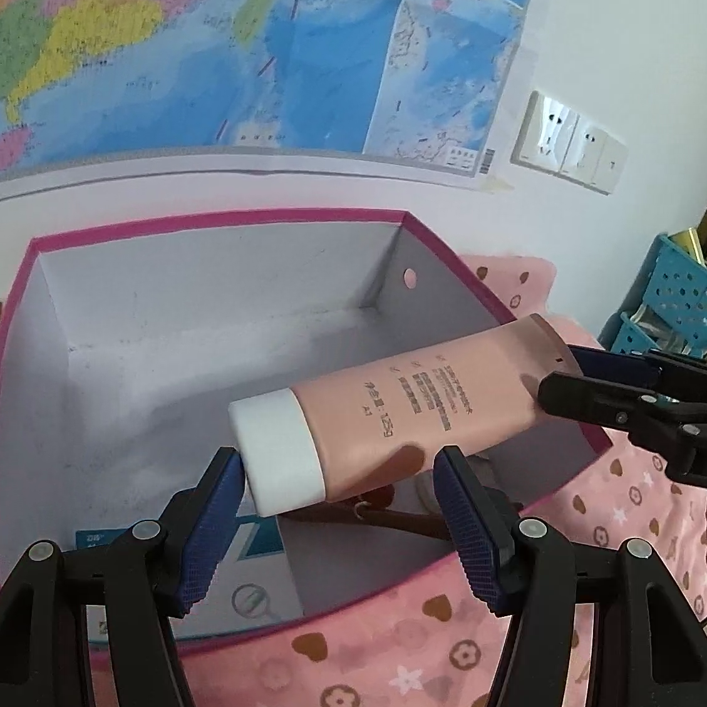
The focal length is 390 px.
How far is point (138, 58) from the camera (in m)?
0.166
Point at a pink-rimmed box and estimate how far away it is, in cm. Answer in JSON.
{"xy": [131, 333], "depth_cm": 27.5}
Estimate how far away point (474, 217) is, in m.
0.383
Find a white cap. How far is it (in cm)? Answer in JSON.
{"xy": [277, 449], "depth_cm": 11.5}
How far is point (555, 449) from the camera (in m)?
0.208
